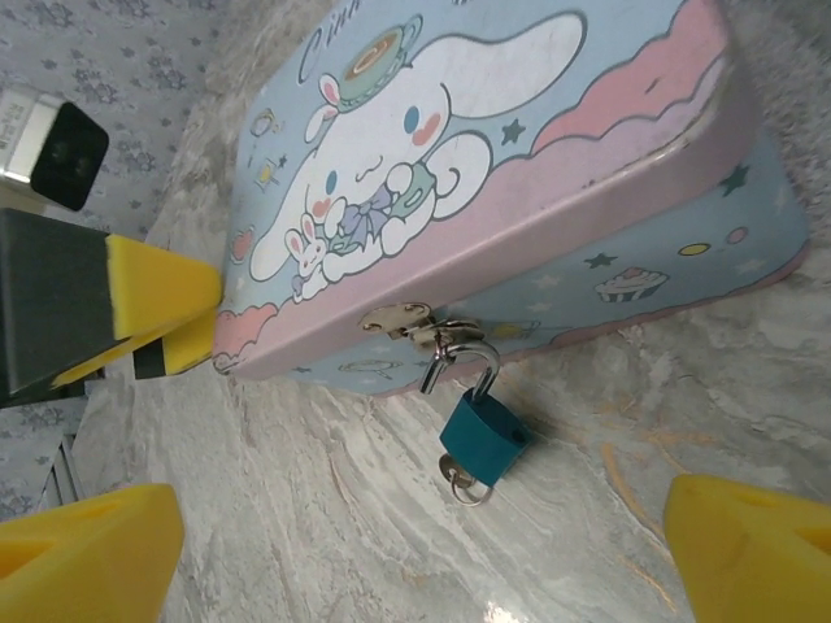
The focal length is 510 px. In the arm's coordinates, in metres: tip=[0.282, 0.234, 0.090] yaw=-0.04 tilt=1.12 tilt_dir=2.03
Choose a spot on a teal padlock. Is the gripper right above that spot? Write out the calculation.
Teal padlock: at (483, 435)
Spot straight below the gripper: (608, 520)
Offset right in the picture ≈ -0.025 m
Offset up in the picture ≈ 0.024 m
Picture right, in the arm's axes = (cos(yaw), sin(yaw)) = (cos(-0.04), sin(-0.04)) = (0.999, -0.040)
Picture up, in the arm's axes = (-sin(yaw), cos(yaw)) = (0.040, 0.999)
Move = offset right × picture right + offset up × picture up = -0.025 × (0.999, -0.040) + 0.024 × (0.040, 0.999) = (-0.024, 0.025) m
New position = tip + move = (0.282, 0.234) + (-0.024, 0.025) = (0.258, 0.259) m
Distance to move = √((-0.024)² + 0.025²) = 0.035 m
Lined up (within 0.02 m)? 0.035 ≥ 0.02, so no
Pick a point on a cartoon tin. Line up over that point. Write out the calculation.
Cartoon tin: at (520, 156)
Spot straight below the gripper: (608, 520)
Offset right in the picture ≈ 0.031 m, after correcting for the viewing angle (in raw pixels, the point is left of the landing spot)
Offset up in the picture ≈ 0.059 m
Picture right, in the arm's axes = (cos(yaw), sin(yaw)) = (cos(-0.04), sin(-0.04)) = (0.999, -0.040)
Picture up, in the arm's axes = (-sin(yaw), cos(yaw)) = (0.040, 0.999)
Move = offset right × picture right + offset up × picture up = 0.031 × (0.999, -0.040) + 0.059 × (0.040, 0.999) = (0.033, 0.058) m
New position = tip + move = (0.282, 0.234) + (0.033, 0.058) = (0.315, 0.292) m
Distance to move = √(0.033² + 0.058²) = 0.067 m
Lined up before moving (within 0.02 m)? 0.067 ≥ 0.02, so no
